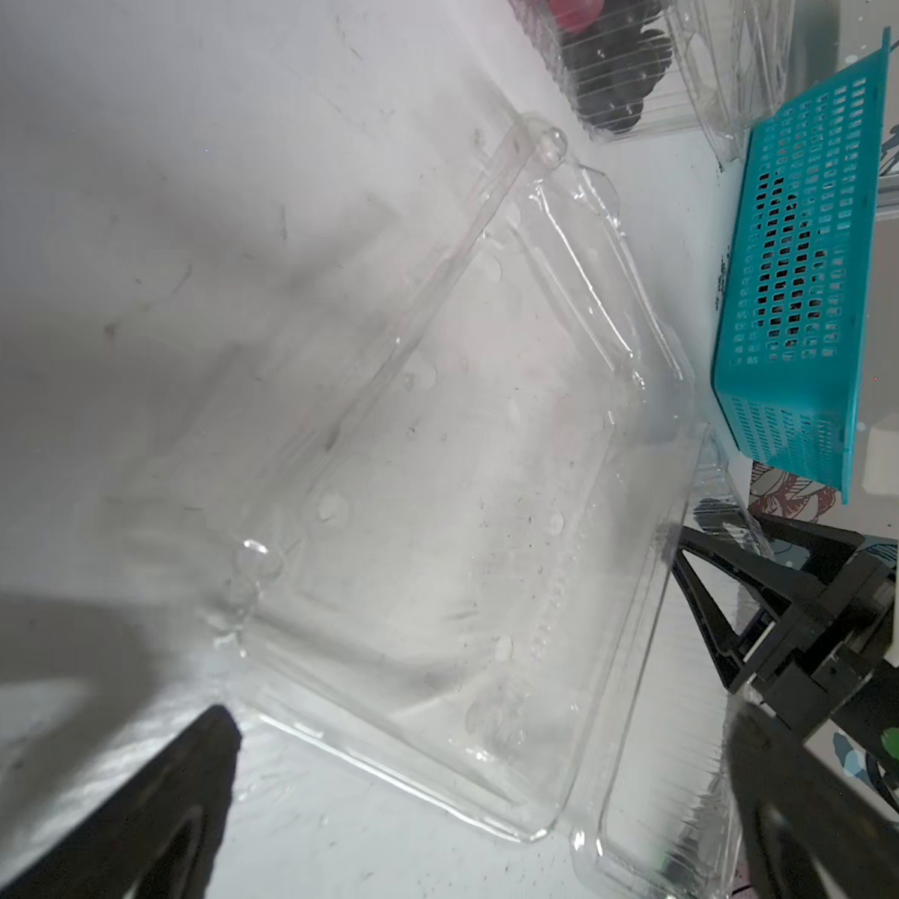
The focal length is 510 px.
Operator: How far left or right of the fingertips is the container at (x=658, y=67)? (in mm)
Robot: Right 68 mm
Operator: Find: distance between gripper tips and the turquoise basket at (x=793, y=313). (in mm)
Robot: 431 mm
Operator: How far to go forward till I'm level with the container at (x=658, y=67)? (in mm)
Robot: 166 mm
Operator: In the image seen by the wrist camera, must the arm shift upward or downward to aim at the container at (x=658, y=67)?
Robot: Up
